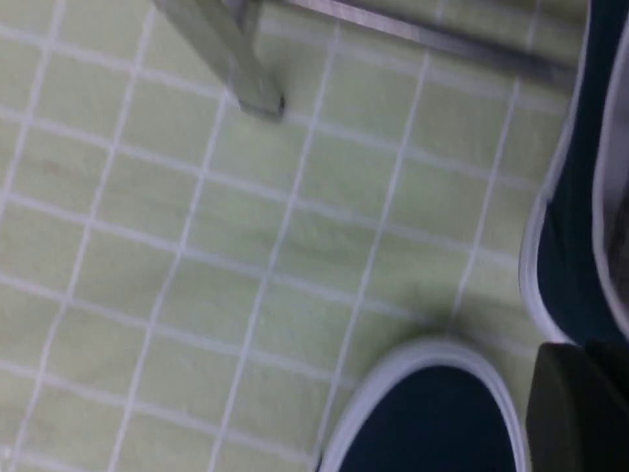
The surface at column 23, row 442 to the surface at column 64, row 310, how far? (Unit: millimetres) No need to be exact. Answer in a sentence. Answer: The distance of the surface at column 23, row 442 from the surface at column 64, row 310 is about 69mm.
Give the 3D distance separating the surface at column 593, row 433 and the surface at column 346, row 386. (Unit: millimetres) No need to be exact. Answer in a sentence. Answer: Measured point to point, the surface at column 593, row 433 and the surface at column 346, row 386 are 221mm apart.
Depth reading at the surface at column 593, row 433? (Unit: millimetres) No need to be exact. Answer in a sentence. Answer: Seen from the camera, the surface at column 593, row 433 lies at a depth of 80mm.
